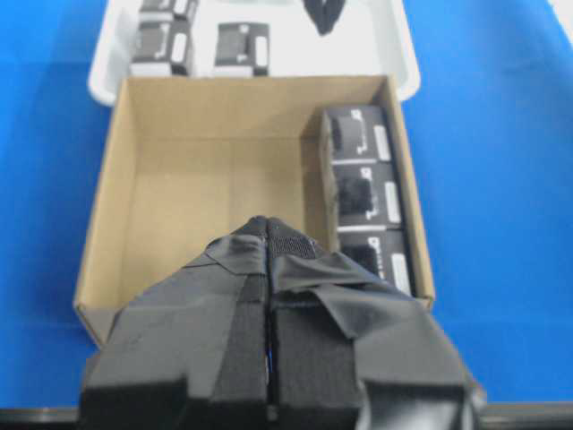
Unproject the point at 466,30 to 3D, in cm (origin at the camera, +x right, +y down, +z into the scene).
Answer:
(18.9, -17.9, 56.3)

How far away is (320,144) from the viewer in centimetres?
45.5

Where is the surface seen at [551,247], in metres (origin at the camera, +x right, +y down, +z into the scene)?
(0.200, 0.026, 0.412)

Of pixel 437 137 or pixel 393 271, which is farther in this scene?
pixel 437 137

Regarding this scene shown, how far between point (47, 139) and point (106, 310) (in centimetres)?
20.5

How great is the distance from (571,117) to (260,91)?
274 millimetres

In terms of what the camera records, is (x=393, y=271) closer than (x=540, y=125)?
Yes

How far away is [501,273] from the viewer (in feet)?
1.310

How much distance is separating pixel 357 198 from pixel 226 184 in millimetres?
111

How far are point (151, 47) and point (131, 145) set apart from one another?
87mm

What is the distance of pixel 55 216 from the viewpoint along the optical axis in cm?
42.5

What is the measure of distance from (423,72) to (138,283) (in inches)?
12.63

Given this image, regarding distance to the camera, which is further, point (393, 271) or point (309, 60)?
point (309, 60)

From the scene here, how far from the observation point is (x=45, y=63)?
0.528m

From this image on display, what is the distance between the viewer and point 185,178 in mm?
445

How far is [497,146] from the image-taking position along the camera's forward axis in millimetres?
470

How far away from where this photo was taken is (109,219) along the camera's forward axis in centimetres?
37.1

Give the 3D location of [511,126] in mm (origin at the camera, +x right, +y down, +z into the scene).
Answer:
(201, -72, 484)

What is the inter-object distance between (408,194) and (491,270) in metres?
0.090

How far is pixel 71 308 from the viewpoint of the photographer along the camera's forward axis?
380mm

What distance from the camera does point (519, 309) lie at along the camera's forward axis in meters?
0.383
